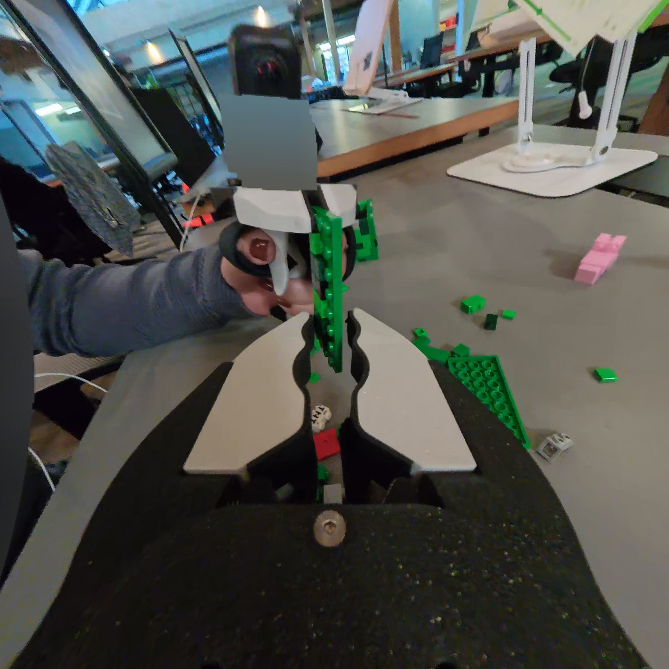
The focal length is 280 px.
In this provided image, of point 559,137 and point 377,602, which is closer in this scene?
point 377,602

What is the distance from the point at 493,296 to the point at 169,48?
736.6 cm

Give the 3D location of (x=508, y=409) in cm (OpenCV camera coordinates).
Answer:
(10.3, 4.5, 16.7)

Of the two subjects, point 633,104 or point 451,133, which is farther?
point 633,104

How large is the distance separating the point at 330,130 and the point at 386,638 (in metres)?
1.10

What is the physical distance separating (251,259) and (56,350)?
299mm

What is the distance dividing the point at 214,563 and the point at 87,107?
618 mm

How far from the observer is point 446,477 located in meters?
0.06

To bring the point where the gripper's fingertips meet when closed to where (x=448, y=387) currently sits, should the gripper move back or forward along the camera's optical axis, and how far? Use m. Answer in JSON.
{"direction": "back", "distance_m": 0.060}

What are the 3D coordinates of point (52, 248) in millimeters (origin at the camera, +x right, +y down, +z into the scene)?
(-1930, -590, 1921)

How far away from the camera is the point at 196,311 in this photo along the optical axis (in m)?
0.28

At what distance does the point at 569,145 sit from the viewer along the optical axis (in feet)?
1.45

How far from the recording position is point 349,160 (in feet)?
1.94

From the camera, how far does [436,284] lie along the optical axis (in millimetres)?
275

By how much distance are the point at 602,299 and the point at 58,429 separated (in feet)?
6.41

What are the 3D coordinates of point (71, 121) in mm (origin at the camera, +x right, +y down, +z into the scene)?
(-4250, -3439, 4537)

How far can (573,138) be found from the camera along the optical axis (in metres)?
0.47

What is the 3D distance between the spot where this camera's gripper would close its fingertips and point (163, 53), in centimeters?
741.6

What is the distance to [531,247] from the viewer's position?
0.28 meters

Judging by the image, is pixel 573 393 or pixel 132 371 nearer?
pixel 573 393

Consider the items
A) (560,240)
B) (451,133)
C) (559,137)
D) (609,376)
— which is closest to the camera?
(609,376)

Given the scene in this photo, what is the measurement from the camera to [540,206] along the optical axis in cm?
33.6

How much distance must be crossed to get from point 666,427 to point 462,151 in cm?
60.4

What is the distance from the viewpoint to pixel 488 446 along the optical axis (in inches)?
2.66

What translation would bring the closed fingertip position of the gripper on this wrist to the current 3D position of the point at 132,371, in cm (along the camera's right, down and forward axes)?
(-20.6, 4.7, 14.4)

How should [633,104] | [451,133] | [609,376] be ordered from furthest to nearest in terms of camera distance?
1. [633,104]
2. [451,133]
3. [609,376]

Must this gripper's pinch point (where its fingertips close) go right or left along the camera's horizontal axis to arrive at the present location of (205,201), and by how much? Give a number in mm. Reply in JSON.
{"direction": "left", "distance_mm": 264}
